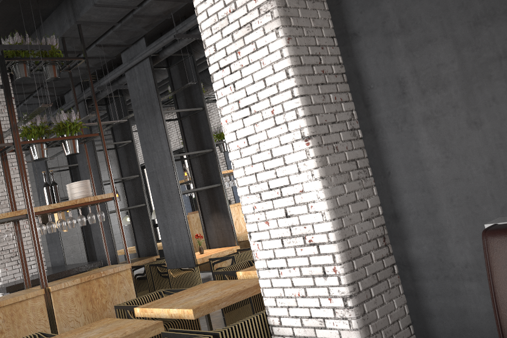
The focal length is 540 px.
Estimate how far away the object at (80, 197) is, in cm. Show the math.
Edges: (68, 198), (92, 195)
Physical size ≈ 34.0 cm
Apparent size = √((92 − 68)² + (198 − 195)²) = 24 px
Distance from the camera = focal length × physical size / apparent size = 540 × 34.0 / 24 = 765.0 cm
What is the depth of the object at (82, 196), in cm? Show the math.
Edges: (68, 196), (92, 194)
Physical size ≈ 34.1 cm
Apparent size = √((92 − 68)² + (196 − 194)²) = 24 px
Distance from the camera = focal length × physical size / apparent size = 540 × 34.1 / 24 = 767.2 cm
